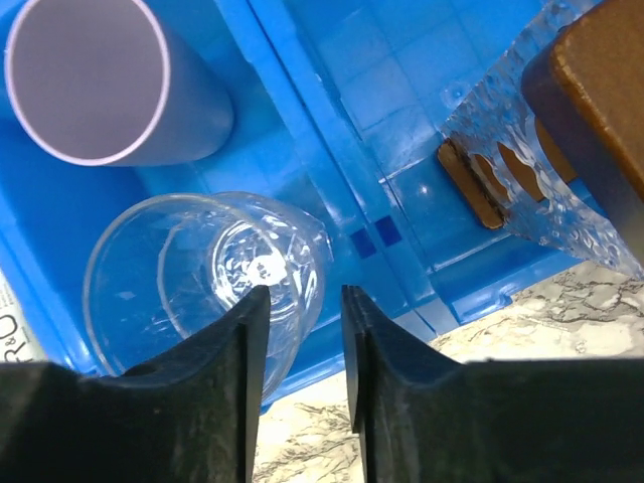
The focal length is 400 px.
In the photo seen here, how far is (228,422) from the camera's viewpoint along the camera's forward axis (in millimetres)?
78

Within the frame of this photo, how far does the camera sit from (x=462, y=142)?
204 millimetres

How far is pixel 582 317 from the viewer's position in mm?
248

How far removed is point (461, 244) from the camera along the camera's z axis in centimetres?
25.1

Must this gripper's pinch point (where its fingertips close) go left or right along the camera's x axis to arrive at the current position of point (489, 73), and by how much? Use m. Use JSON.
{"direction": "right", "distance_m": 0.058}

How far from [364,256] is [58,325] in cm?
14.5

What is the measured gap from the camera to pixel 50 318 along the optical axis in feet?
0.60

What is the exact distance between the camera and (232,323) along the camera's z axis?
102 millimetres

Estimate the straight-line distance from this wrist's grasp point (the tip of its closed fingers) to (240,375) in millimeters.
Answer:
62

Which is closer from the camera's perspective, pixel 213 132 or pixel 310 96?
pixel 310 96

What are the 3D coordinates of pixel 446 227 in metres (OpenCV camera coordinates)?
(0.078, -0.010, 0.252)

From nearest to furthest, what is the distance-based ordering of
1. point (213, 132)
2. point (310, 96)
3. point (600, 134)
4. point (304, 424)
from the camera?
point (600, 134) < point (310, 96) < point (213, 132) < point (304, 424)

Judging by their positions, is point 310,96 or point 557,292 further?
point 557,292

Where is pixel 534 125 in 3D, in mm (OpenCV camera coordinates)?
(61, -34, 114)

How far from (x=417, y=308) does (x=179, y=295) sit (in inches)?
4.31

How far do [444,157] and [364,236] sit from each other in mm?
106

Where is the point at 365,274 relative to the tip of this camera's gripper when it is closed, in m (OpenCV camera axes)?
(0.023, -0.006, 0.005)

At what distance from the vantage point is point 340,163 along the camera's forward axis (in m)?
0.15

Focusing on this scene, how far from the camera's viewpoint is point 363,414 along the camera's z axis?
81mm

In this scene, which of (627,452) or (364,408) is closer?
(627,452)

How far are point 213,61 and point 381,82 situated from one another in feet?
0.36

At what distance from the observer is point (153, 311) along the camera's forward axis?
0.17m

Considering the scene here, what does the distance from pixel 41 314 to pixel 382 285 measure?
15.8cm

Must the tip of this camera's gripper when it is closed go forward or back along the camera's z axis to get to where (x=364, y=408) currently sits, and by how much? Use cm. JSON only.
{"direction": "back", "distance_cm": 7.0}

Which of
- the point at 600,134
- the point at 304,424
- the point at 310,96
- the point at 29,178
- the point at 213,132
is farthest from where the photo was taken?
the point at 304,424

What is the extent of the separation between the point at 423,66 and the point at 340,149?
13.0cm

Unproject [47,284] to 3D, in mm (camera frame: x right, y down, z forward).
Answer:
(-127, 19, 180)
